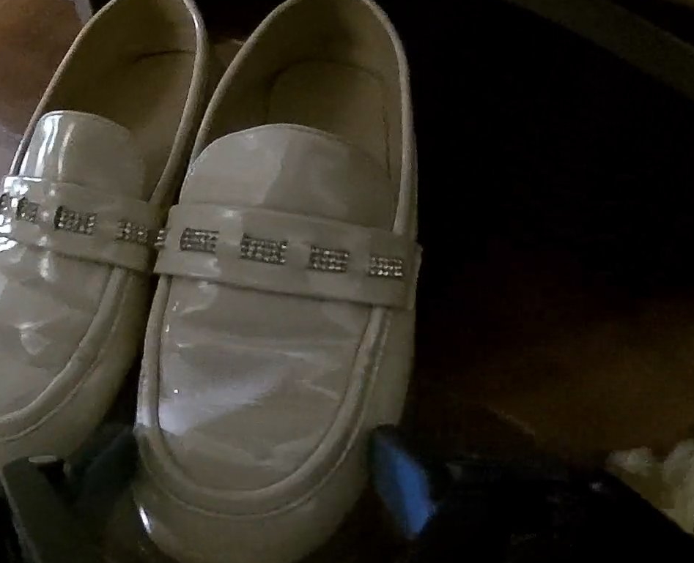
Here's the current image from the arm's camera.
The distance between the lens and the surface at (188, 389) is 13.1cm.
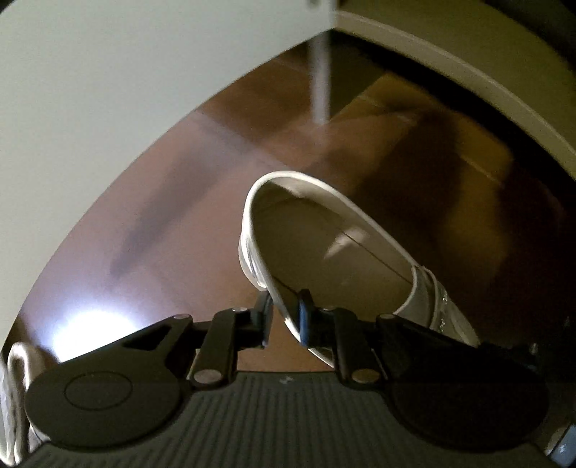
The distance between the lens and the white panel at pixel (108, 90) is 8.8cm.
